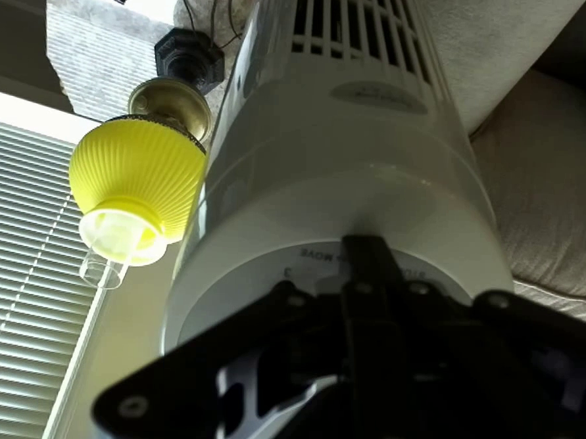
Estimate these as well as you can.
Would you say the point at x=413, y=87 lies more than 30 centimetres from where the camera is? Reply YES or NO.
NO
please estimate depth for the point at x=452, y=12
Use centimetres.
Approximately 68.9 centimetres.
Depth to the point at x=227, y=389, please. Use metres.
The camera is 0.096 metres from the point at x=227, y=389.
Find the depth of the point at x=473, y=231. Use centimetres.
The point at x=473, y=231 sits about 16.9 centimetres away.
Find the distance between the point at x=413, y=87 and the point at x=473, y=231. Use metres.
About 0.071 metres, straight-line.
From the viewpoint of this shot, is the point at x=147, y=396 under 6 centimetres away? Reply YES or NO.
NO
